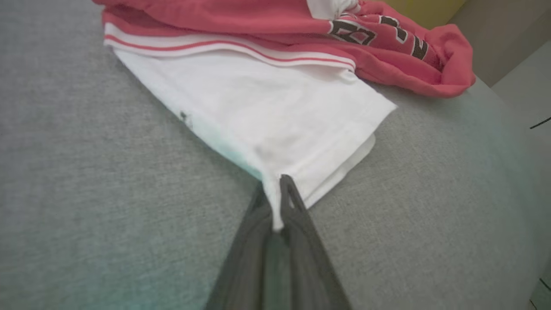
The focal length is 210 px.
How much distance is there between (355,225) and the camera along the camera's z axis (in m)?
0.111

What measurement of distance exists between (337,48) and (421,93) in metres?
0.100

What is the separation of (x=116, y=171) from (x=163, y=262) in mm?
41

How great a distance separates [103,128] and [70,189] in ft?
0.094

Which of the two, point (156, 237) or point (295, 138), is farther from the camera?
point (295, 138)

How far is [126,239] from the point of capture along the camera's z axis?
0.240 feet

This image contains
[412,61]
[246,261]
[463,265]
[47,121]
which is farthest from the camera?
[412,61]

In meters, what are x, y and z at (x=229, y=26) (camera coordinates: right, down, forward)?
(-0.028, -0.082, 0.122)

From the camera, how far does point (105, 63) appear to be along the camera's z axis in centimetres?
10.4

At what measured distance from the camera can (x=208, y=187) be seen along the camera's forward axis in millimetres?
92

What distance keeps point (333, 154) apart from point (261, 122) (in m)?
0.044

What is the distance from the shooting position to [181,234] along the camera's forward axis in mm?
80

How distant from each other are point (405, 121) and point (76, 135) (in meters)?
0.216

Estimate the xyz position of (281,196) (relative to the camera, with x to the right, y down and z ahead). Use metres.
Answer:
(0.002, 0.013, 0.086)

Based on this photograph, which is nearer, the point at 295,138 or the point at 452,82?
the point at 295,138

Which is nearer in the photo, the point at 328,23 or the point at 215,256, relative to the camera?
the point at 215,256

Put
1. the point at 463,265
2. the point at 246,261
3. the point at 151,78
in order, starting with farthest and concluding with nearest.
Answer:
the point at 463,265, the point at 151,78, the point at 246,261

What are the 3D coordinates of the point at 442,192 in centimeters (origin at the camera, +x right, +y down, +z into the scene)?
(12.3, 2.1, 15.3)

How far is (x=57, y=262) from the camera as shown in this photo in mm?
63

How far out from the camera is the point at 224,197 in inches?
3.64

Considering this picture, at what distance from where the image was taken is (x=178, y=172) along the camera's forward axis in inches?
3.57

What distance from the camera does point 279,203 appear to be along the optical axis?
0.084 metres

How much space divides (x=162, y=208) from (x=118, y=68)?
0.080 meters
